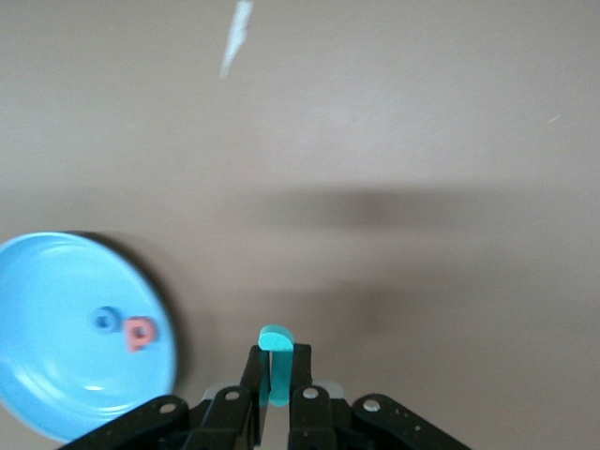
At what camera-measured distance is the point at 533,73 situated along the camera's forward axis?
0.23 m

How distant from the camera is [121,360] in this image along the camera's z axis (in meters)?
0.33

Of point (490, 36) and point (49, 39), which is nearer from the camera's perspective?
point (490, 36)

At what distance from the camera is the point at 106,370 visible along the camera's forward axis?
33.1 cm

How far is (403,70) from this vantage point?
247mm

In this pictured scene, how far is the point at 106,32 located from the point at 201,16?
7.9 centimetres

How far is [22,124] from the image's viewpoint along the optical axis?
1.007 feet

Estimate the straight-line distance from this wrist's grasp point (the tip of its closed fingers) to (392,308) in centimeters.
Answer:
14.0

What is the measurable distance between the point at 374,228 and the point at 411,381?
0.13 m

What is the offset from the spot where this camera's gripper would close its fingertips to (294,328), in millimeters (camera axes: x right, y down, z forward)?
(4, 19, 133)

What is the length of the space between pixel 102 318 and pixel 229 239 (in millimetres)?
142

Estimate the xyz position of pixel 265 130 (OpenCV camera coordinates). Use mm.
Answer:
(-28, -74, 272)

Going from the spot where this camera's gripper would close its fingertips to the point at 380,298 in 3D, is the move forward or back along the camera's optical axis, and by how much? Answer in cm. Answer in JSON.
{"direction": "forward", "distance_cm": 11.6}

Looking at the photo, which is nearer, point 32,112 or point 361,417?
point 361,417

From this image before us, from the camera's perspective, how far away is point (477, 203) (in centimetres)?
25.5

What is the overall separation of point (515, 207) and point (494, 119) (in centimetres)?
6.2

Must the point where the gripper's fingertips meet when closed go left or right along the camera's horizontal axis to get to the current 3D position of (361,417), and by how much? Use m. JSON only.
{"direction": "right", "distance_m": 0.027}

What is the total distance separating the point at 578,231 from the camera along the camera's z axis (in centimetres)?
24.7

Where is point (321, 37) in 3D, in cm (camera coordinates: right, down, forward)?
(1.3, -13.4, 25.2)

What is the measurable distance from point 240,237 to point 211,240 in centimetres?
2.5

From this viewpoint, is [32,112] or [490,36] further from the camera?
[32,112]

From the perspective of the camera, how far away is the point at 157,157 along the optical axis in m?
0.29

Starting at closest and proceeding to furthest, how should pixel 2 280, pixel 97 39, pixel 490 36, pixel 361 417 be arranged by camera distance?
pixel 361 417, pixel 490 36, pixel 97 39, pixel 2 280

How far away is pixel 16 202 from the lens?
32.2 cm

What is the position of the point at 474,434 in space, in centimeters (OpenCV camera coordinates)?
(13.7, 16.4, 28.7)

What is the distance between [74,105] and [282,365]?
0.915 feet

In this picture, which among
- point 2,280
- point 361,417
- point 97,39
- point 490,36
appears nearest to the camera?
point 361,417
